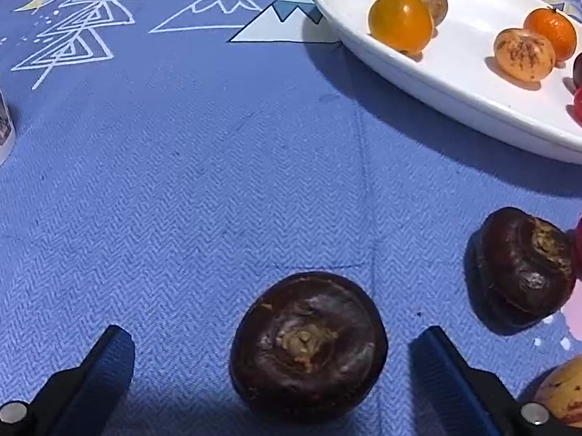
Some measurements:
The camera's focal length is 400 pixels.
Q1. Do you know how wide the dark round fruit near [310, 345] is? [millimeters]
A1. 38 millimeters

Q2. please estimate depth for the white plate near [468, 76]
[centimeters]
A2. 20.5 centimeters

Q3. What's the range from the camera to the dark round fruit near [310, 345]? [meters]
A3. 0.095 meters

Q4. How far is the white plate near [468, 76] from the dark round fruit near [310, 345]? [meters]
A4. 0.194 meters

